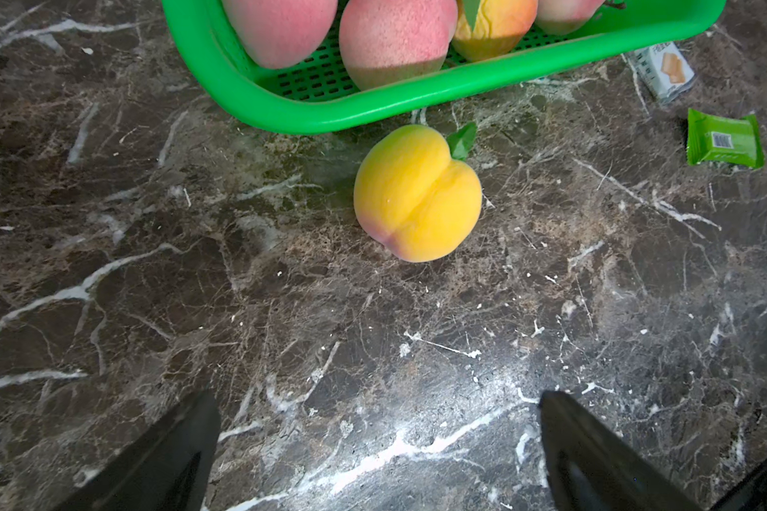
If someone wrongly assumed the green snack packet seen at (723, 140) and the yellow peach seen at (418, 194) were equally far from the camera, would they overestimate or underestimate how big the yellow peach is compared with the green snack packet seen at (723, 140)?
overestimate
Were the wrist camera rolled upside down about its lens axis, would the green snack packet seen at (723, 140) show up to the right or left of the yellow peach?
left
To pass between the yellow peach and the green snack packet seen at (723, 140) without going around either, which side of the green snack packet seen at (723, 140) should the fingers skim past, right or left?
left
